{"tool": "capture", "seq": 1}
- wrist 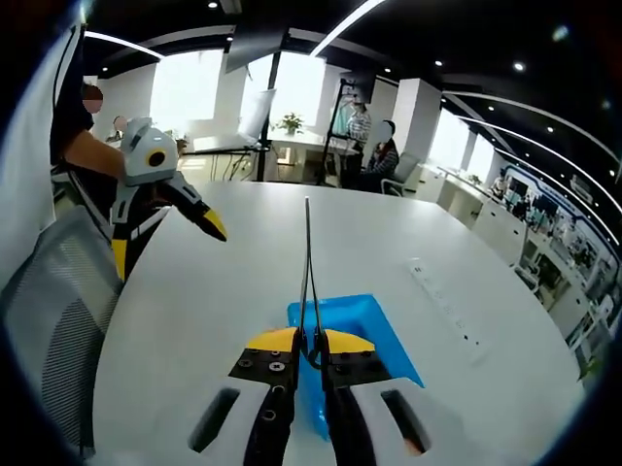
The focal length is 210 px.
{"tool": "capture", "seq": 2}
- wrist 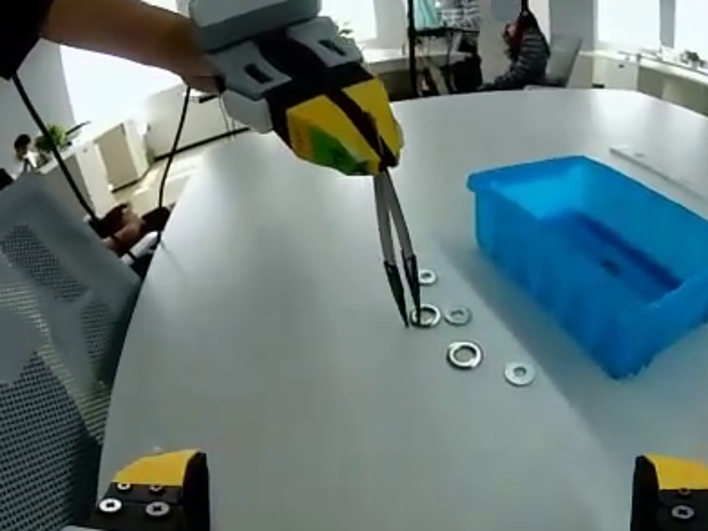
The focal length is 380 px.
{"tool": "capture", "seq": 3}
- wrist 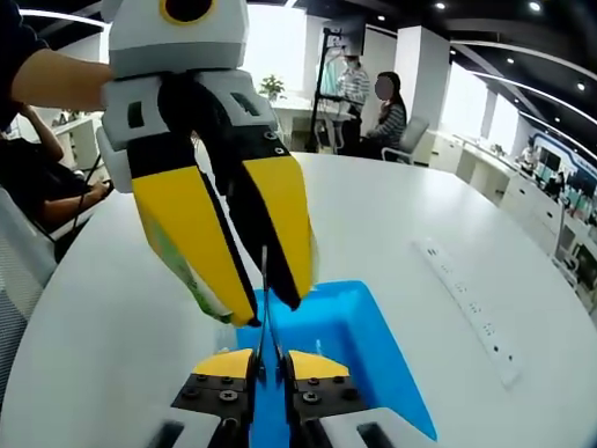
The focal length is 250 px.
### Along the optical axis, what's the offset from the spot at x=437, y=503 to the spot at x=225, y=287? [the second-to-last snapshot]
16cm

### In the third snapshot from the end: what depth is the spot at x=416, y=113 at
314cm

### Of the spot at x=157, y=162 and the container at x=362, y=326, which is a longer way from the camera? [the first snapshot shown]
the container at x=362, y=326

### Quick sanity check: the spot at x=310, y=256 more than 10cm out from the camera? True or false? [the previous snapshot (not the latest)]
true

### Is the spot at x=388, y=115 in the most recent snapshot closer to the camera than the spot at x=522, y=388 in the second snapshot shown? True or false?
false

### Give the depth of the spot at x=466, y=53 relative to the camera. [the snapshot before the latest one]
210cm

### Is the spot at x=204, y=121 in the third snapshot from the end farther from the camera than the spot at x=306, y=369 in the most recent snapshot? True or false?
true

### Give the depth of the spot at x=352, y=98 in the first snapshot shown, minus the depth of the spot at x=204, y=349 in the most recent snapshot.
136cm

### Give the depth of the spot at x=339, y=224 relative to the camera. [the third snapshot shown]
41cm

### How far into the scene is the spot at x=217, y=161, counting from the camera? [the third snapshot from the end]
351cm

